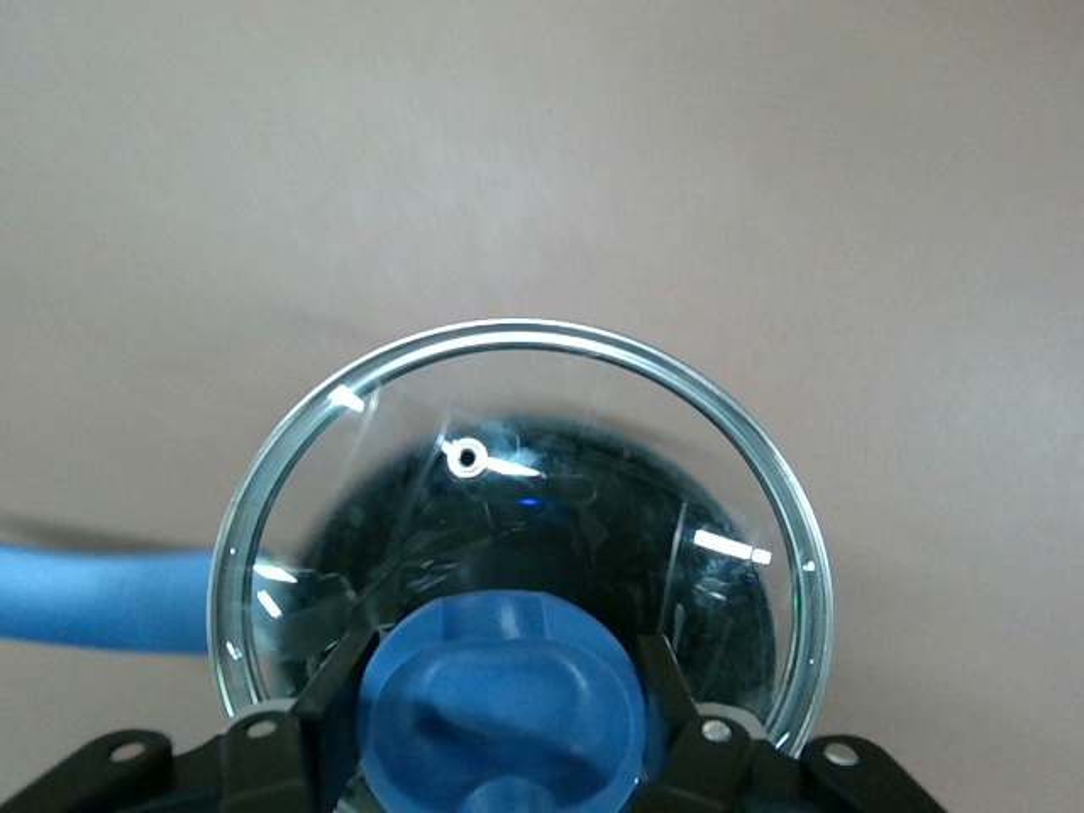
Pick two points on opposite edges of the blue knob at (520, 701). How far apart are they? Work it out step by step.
Real size: about 5.7 cm
Edge pixels: (358, 701), (644, 701)
Size in the image = 644 - 358 = 286 px
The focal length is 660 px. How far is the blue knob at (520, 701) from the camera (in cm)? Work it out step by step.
Distance from the camera = focal length * real size / size in the image = 660 * 5.7 / 286 = 13.2 cm
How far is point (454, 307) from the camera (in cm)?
29.7
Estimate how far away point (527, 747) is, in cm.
13.3
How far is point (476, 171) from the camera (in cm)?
29.2
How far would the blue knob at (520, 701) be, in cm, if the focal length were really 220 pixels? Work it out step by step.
Distance from the camera = focal length * real size / size in the image = 220 * 5.7 / 286 = 4.4 cm
